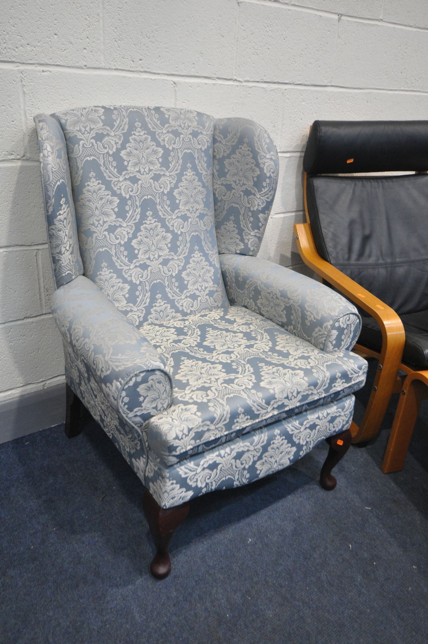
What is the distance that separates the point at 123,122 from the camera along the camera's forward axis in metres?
1.20

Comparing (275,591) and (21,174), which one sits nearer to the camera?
(275,591)

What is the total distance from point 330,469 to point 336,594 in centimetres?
32

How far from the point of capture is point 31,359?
143 centimetres

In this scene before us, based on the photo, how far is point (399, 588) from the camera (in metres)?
1.04

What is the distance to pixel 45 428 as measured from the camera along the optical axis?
1.50m

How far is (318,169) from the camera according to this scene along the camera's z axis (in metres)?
1.56

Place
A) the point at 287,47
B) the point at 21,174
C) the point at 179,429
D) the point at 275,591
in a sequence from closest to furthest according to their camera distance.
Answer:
the point at 179,429 → the point at 275,591 → the point at 21,174 → the point at 287,47

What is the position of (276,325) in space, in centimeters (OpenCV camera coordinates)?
(17, 1, 129)

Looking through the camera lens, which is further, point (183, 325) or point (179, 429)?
point (183, 325)

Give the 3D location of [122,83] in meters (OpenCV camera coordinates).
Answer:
(-0.25, -0.66, 1.28)

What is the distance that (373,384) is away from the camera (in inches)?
53.7

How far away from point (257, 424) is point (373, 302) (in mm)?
554

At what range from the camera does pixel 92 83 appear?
1.24m

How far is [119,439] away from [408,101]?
68.8 inches

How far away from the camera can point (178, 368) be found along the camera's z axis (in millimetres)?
1065

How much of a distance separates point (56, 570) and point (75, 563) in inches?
1.7

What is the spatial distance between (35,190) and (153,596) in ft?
3.41

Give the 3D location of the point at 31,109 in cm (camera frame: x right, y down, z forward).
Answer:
(-47, -54, 118)

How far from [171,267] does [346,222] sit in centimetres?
67

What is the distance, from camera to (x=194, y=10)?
51.3 inches

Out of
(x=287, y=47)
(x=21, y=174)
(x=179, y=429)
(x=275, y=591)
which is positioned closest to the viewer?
(x=179, y=429)

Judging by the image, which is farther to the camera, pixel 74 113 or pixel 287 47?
pixel 287 47
